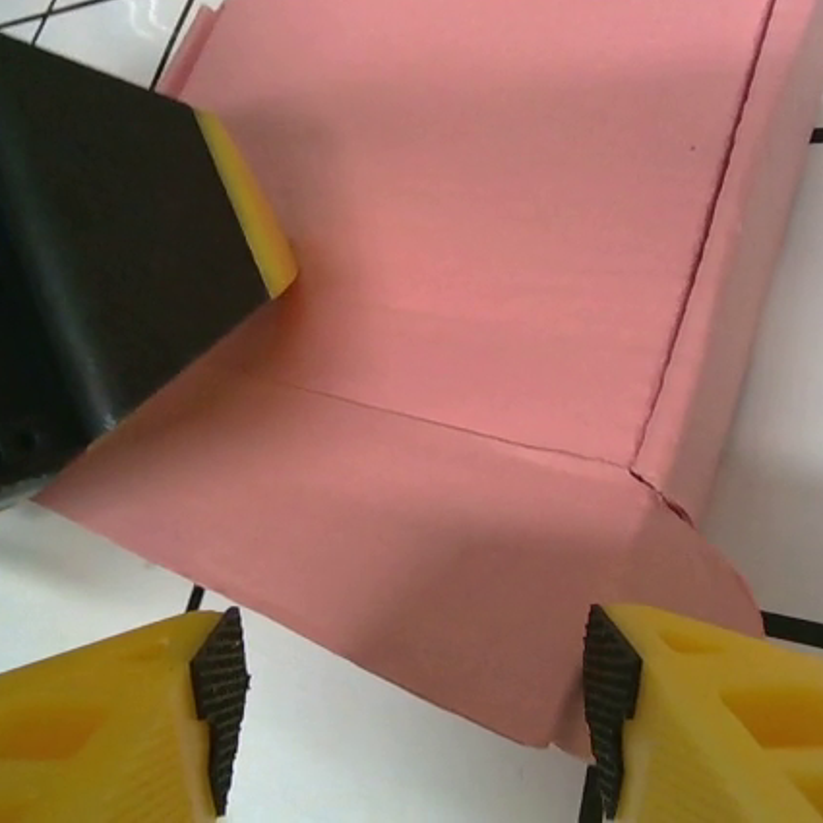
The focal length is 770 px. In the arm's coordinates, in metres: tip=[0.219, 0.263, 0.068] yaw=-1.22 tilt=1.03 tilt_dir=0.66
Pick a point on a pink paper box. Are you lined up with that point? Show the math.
Pink paper box: at (527, 165)
Spot straight below the gripper: (479, 667)
Error right in the picture ≈ 0.017 m
Error up in the picture ≈ 0.084 m
Picture right, in the arm's axes = (cos(yaw), sin(yaw)) = (cos(-1.22), sin(-1.22)) = (0.344, -0.939)
Picture up, in the arm's axes = (-sin(yaw), cos(yaw)) = (0.939, 0.344)
Move = error right · picture right + error up · picture up = 0.017 · (0.344, -0.939) + 0.084 · (0.939, 0.344) = (0.085, 0.013) m
Goal = tip + move = (0.219, 0.263) + (0.085, 0.013) = (0.304, 0.276) m
Distance to move = √(0.085² + 0.013²) = 0.086 m
Lined up (within 0.02 m)? 0.086 ≥ 0.02, so no
